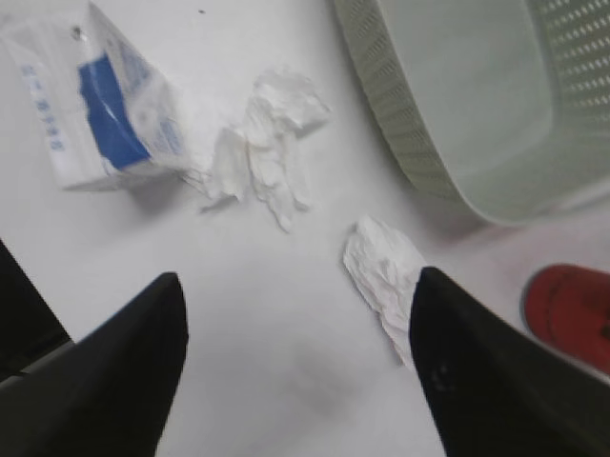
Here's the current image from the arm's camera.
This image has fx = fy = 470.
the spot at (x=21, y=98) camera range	27 cm
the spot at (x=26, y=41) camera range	18 cm
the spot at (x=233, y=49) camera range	28 cm
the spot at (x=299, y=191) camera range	28 cm
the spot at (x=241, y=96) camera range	28 cm
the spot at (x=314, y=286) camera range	29 cm
